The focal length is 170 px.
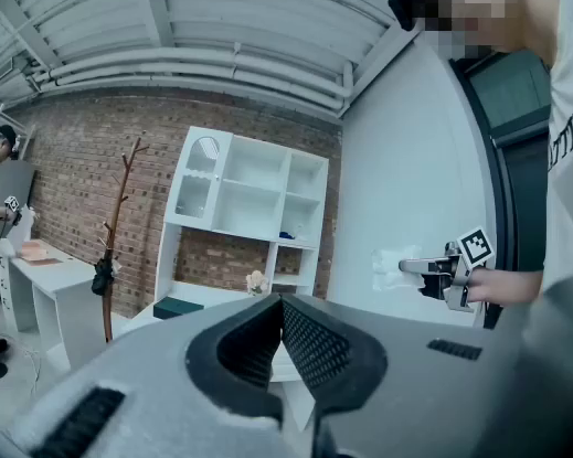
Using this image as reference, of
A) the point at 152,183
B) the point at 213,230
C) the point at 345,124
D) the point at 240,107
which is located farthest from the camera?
the point at 345,124

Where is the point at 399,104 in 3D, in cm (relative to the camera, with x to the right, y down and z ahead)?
(83.0, -87.7, 88.4)

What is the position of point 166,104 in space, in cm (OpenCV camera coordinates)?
(-112.4, -115.1, 108.3)

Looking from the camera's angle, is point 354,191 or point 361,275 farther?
point 354,191

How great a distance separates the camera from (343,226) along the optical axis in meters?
1.424

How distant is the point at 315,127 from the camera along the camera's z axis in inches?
58.95

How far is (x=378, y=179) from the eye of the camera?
109.7 centimetres

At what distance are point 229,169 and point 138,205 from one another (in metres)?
0.813

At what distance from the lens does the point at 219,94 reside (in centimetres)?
122.8

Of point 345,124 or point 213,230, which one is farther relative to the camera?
point 345,124

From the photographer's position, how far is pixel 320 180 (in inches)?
46.82

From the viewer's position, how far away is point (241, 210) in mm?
1211

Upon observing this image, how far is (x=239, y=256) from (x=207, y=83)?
5.132ft

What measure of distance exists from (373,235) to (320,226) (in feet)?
1.235

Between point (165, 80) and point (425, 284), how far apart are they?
2149mm

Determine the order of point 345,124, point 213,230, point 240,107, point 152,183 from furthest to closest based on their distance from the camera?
point 345,124, point 240,107, point 152,183, point 213,230

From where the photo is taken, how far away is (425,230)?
0.740 metres

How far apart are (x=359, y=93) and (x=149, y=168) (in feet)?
6.633

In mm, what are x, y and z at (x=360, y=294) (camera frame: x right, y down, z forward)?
(526, 469, 1115)

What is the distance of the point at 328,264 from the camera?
1495mm

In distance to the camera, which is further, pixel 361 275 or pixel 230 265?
pixel 230 265

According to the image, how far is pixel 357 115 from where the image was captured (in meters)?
1.354

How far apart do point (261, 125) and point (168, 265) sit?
1.388 meters
